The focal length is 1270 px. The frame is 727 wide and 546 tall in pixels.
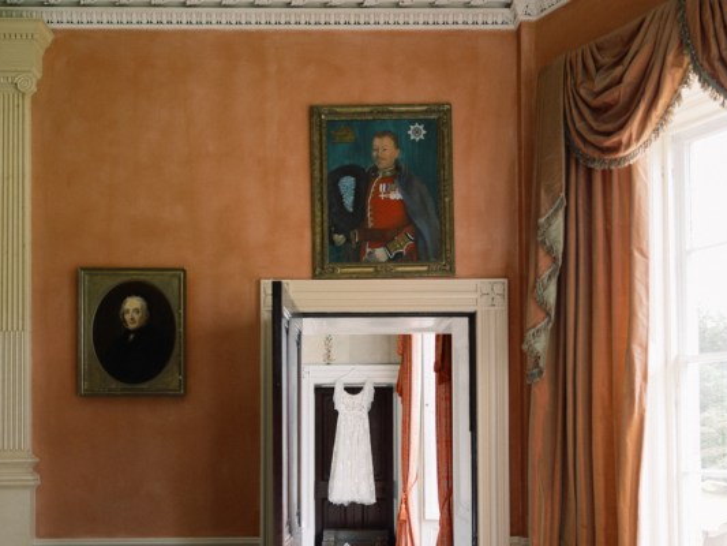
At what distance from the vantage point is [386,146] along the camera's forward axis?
6.85m

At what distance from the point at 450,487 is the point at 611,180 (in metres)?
4.54

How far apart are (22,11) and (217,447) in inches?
101

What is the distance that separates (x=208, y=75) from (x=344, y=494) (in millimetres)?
6909

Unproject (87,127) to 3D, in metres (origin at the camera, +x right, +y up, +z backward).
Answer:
(-1.49, 0.78, -6.86)

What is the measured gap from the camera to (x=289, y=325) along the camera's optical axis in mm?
6282

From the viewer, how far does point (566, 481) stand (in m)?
6.10

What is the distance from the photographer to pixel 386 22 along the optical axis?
6922mm

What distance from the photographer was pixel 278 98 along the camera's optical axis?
6.90 m

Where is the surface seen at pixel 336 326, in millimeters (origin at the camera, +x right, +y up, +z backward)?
(-153, -303, -7125)

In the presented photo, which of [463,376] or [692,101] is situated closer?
[692,101]

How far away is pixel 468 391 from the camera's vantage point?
23.5 feet

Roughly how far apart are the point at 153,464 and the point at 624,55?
10.5 feet

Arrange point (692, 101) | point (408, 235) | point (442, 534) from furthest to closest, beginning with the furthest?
point (442, 534)
point (408, 235)
point (692, 101)

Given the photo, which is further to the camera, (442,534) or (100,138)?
(442,534)

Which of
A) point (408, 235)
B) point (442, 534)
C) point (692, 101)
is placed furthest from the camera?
point (442, 534)

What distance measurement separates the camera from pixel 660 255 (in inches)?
235

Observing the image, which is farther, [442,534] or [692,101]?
[442,534]

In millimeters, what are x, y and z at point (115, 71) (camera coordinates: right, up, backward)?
(-1348, 1092, -6889)

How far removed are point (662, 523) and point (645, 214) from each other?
1420 millimetres

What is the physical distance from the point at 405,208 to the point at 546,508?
176cm

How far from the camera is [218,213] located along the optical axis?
22.4 ft

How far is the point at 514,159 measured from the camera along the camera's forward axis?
685cm
